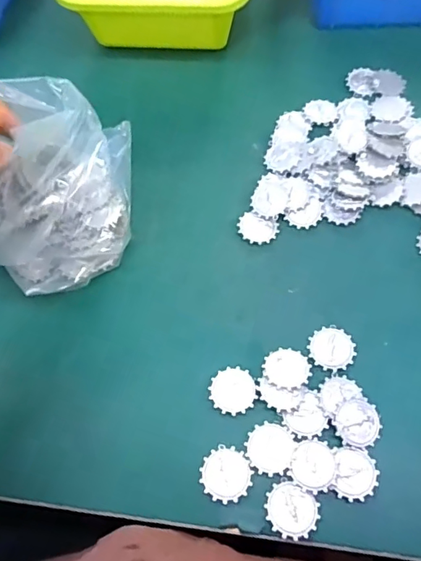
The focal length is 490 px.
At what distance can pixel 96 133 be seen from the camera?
0.37m

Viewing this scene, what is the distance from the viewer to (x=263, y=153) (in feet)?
1.47

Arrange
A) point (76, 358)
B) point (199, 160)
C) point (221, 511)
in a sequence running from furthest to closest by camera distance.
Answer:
1. point (199, 160)
2. point (76, 358)
3. point (221, 511)

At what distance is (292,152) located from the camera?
0.44m

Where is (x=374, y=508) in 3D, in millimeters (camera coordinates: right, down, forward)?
(105, 146, 320)

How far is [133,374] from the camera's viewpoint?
0.38 meters

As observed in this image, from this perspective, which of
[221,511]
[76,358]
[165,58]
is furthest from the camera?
[165,58]

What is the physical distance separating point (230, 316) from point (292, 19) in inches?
13.77

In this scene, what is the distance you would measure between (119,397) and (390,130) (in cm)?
32.9

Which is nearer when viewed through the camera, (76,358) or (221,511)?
(221,511)

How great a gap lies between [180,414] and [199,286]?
0.334ft

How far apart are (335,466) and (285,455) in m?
0.03

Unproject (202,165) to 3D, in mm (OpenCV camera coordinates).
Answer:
(-7, -106, 451)

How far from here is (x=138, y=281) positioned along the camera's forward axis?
15.92 inches

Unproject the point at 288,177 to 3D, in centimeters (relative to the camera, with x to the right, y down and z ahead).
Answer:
(6.9, -9.2, 43.1)

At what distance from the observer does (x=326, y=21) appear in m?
0.51

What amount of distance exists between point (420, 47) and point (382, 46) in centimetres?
3.8

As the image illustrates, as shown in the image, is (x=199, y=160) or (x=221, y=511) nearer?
(x=221, y=511)

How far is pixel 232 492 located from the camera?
329 mm

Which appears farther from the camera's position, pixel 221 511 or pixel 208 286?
pixel 208 286

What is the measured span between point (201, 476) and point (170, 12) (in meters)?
0.41

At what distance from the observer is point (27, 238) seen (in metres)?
0.39

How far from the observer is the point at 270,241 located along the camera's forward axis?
40.9 centimetres
